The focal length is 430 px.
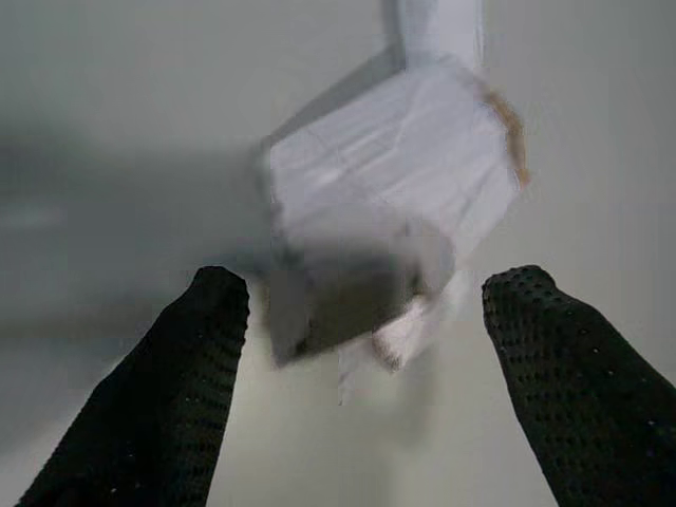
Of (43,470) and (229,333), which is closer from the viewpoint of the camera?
(43,470)

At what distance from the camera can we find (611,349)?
66mm

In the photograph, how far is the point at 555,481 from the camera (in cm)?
7.1

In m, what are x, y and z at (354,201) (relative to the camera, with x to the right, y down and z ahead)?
(0.004, -0.011, 0.107)

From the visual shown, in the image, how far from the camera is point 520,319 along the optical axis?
82 mm

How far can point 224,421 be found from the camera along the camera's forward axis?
77 mm

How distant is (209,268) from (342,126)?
0.05 meters

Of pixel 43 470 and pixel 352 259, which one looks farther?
pixel 352 259

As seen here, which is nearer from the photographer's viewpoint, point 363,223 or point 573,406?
point 573,406

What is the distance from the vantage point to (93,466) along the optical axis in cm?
5.1

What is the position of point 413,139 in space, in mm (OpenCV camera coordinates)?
(23, -32, 127)

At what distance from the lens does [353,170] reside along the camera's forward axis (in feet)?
0.37

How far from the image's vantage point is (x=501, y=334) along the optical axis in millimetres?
91

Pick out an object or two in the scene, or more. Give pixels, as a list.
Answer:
- crumpled white paper [391, 233]

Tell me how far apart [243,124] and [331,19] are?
46 millimetres

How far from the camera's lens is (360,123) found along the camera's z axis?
117 millimetres

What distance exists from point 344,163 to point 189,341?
63 millimetres

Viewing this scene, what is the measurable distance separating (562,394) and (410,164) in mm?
75
